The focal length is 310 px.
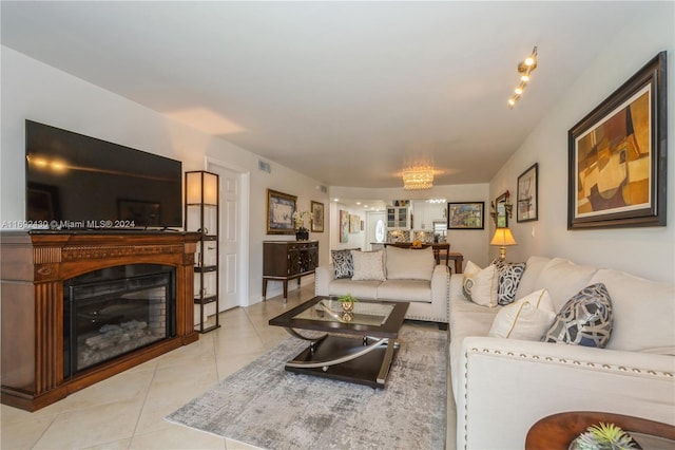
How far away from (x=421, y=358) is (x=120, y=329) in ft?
8.63

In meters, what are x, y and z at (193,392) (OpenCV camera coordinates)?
(-1.02, 1.19, 2.21)

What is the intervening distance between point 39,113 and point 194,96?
1.13 meters

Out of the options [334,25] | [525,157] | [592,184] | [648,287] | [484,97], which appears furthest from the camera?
[525,157]

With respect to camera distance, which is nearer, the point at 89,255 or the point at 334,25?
the point at 334,25

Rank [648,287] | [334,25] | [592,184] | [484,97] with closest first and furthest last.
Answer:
[648,287] < [334,25] < [592,184] < [484,97]

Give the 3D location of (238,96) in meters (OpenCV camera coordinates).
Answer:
(-0.91, -1.18, 2.86)

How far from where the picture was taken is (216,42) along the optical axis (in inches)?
80.3

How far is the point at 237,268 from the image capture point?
475cm

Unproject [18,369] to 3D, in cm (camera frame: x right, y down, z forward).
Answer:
(-212, 96, 206)

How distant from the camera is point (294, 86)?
2633 mm

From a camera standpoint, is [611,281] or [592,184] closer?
[611,281]

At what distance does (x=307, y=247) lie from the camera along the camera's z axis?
581 cm

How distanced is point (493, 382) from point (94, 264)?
2.75m

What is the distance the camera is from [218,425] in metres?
1.82

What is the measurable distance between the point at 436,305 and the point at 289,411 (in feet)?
7.51

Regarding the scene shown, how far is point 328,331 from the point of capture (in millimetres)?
2303

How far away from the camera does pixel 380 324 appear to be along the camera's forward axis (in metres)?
2.40

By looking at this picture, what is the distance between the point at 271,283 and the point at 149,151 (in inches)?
119

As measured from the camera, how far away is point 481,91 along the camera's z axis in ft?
8.83

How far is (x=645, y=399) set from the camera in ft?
3.72

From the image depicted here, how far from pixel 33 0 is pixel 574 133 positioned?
3.74 metres

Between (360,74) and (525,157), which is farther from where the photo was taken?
(525,157)
